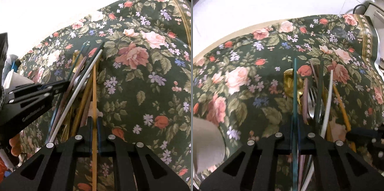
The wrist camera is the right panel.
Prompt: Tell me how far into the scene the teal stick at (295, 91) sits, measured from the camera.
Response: Close to 0.131 m.

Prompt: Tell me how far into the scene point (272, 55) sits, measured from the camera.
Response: Close to 0.172 m.

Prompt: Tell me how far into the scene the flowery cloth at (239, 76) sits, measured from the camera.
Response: Close to 0.152 m.

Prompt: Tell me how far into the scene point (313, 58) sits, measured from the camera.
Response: Close to 0.177 m.

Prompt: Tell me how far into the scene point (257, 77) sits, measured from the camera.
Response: Close to 0.155 m.

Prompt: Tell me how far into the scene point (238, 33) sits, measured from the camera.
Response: Close to 0.161 m.

